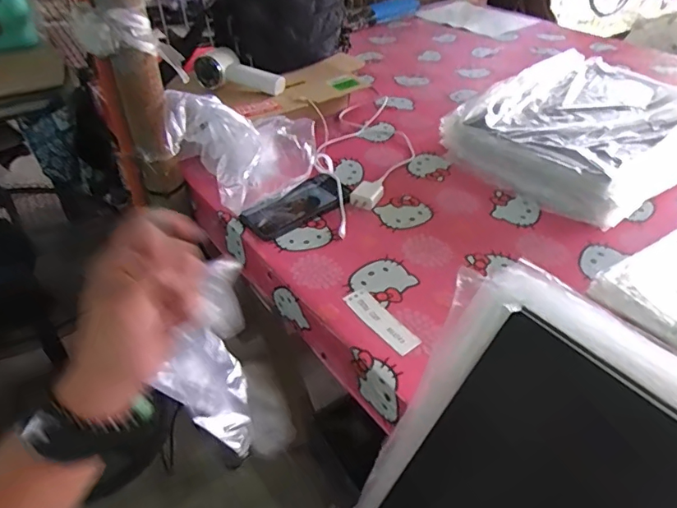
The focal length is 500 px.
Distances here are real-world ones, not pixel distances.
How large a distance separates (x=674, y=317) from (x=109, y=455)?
1.298 metres

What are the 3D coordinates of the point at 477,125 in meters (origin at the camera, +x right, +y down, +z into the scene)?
(0.221, -0.204, 0.790)

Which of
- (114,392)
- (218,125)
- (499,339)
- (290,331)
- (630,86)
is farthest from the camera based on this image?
(290,331)

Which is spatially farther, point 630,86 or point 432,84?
point 432,84

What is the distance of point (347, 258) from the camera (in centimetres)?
65.5

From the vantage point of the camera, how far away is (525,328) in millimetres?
380

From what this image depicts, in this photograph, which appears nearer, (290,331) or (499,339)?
(499,339)

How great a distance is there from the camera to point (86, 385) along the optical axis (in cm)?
31.4

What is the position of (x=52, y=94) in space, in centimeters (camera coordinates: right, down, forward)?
(-73.2, -41.0, 127.6)

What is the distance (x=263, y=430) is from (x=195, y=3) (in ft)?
4.196

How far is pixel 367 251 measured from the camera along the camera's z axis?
65.8 cm

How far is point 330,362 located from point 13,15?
1681 mm

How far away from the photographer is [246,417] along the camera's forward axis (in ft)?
1.696

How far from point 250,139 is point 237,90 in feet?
0.673

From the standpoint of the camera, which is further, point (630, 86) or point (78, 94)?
point (78, 94)

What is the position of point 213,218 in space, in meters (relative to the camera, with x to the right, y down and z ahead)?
(-0.191, -0.054, 0.759)

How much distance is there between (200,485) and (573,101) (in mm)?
1165

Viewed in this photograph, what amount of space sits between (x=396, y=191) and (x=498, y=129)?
0.184 meters

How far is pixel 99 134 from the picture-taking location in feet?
3.647

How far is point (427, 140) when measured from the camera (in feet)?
3.060

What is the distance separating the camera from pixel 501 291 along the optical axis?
0.389m

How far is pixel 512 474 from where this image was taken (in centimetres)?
40.0

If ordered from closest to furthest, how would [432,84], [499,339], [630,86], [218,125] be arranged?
[499,339] → [218,125] → [630,86] → [432,84]
